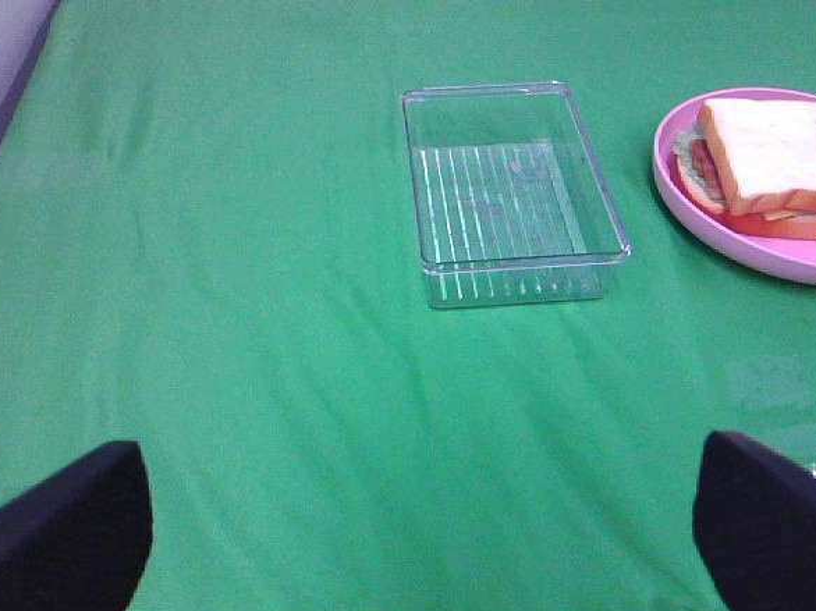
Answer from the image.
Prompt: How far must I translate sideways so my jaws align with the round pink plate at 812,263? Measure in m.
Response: It's 0.259 m right.

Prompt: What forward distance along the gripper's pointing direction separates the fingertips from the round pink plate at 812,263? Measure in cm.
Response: Around 32.6 cm forward.

